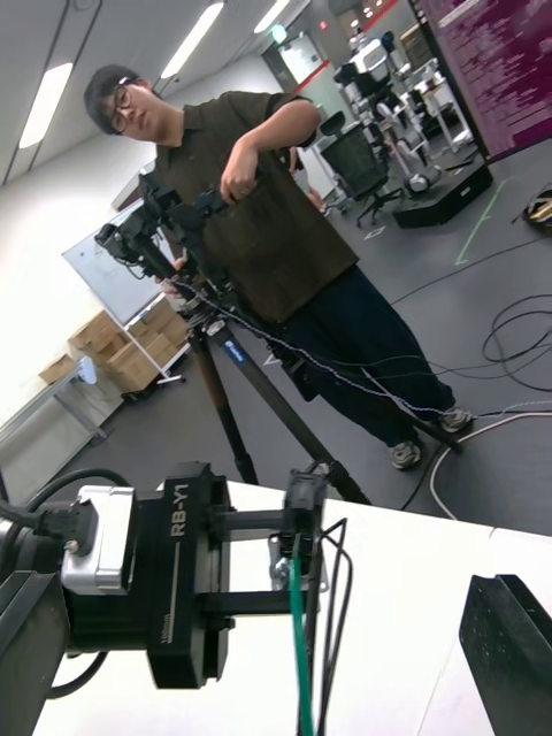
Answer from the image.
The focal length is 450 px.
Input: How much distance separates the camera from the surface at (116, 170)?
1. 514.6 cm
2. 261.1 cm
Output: 1
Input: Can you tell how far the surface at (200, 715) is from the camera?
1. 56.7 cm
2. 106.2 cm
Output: 1
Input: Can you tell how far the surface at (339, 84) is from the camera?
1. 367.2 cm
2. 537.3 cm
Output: 1
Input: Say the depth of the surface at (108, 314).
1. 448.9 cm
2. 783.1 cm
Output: 1
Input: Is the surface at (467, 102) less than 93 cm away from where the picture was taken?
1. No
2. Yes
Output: 1
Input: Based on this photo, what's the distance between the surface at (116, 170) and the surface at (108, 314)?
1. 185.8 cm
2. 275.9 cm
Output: 1
